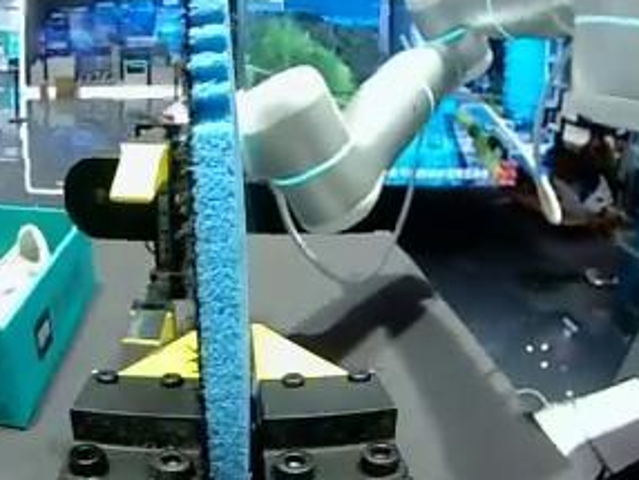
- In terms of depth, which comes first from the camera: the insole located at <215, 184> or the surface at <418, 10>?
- The insole located at <215, 184> is nearer.
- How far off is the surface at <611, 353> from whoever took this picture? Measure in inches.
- That's 76.8 in.
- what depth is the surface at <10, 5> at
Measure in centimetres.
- About 480.7 cm.
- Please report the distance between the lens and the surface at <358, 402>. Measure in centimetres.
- 8.5 cm from the camera.
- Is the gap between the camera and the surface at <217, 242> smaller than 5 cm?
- no
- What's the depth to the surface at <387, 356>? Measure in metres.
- Looks like 0.672 m.
